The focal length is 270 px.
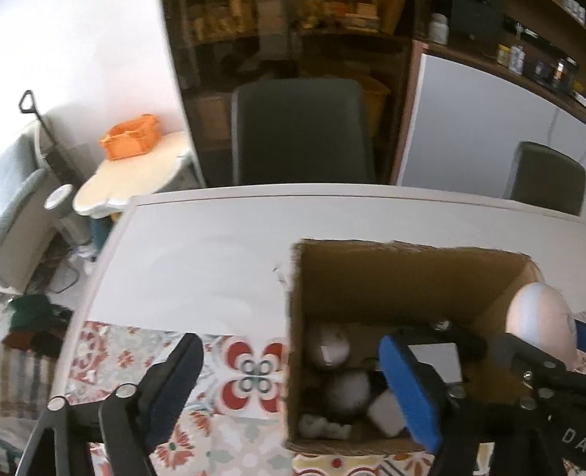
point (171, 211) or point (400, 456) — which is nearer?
point (400, 456)

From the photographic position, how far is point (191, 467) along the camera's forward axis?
0.659 ft

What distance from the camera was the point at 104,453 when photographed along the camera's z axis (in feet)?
0.637

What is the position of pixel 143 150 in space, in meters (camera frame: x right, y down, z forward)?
(-0.747, -0.457, 1.176)

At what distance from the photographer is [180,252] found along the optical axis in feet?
1.347

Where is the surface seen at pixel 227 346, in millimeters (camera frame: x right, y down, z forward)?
(-80, 131, 305)

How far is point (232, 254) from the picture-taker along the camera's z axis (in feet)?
1.322

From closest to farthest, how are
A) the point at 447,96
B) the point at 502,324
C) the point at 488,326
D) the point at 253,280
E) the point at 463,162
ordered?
the point at 502,324 → the point at 488,326 → the point at 253,280 → the point at 447,96 → the point at 463,162

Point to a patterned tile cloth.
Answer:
[241,406]

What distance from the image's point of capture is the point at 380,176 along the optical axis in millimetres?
1204

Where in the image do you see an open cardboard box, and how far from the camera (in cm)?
(405, 265), 21.6 cm

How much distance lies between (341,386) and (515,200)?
1.959ft

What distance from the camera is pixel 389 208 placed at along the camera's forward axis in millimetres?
460

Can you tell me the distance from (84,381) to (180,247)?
0.878ft

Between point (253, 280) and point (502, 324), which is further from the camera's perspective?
point (253, 280)

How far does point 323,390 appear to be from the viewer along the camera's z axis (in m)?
0.240

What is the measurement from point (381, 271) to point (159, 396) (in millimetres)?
197

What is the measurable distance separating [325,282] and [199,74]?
3.248ft

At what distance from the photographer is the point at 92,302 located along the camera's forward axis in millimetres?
349
